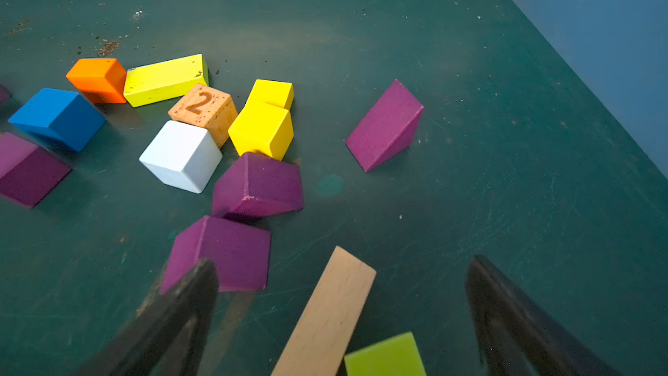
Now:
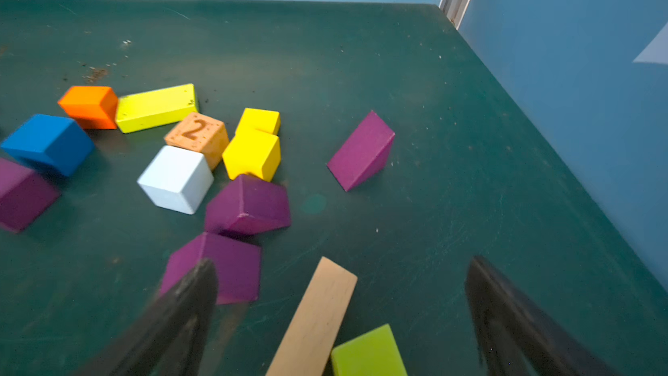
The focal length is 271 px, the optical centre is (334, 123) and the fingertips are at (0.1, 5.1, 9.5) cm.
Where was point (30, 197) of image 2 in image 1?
[37, 173]
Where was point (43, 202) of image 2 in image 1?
[55, 177]
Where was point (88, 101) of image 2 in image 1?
[93, 74]
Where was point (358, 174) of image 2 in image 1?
[380, 152]
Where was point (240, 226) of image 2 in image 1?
[246, 209]
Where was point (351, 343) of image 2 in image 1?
[366, 351]
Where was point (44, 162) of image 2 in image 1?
[52, 136]
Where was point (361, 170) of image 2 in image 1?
[383, 148]
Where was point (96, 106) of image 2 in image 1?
[102, 79]
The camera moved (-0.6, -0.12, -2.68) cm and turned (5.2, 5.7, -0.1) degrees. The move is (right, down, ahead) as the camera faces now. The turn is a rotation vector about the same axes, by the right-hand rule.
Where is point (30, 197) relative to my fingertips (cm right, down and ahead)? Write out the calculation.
Same point in image 1: (37, 173)
Lens distortion: small
Without the rotation = (37, 173) rotated by (-5.2, -5.7, 0.1) degrees = (-38, 207)
Parallax in x = -38 − 30 = -68 px
Pixels from centre = -38 − 334 = -372 px
Depth = (focal length × move right − pixels from centre × move ahead) ÷ parallax = (271 × (-0.6) − (-372) × (-2.68)) ÷ (-68) = (-162.6 − 996.96) ÷ (-68) = -1159.56 ÷ (-68) = 17.1 cm
Right of the camera ≈ -19.3 cm
Down from the camera ≈ 4.4 cm
From the fingertips = (right, down, depth) − fingertips = (-19.3, 4.4, 17.1) − (0.1, 5.1, 9.5) = (-19.4, -0.7, 7.6) cm
Between the fingers? no
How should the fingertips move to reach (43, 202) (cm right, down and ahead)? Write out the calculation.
Same point in image 1: (55, 177)
Lens distortion: small
Without the rotation = (55, 177) rotated by (-5.2, -5.7, 0.1) degrees = (-16, 211)
Parallax in x = -16 − 43 = -59 px
Pixels from centre = -16 − 334 = -350 px
Depth = (focal length × move right − pixels from centre × move ahead) ÷ parallax = (271 × (-0.6) − (-350) × (-2.68)) ÷ (-59) = (-162.6 − 938) ÷ (-59) = -1100.6 ÷ (-59) = 18.7 cm
Right of the camera ≈ -20.2 cm
Down from the camera ≈ 5.1 cm
From the fingertips = (right, down, depth) − fingertips = (-20.2, 5.1, 18.7) − (0.1, 5.1, 9.5) = (-20.3, 0.0, 9.2) cm
Between the fingers? no
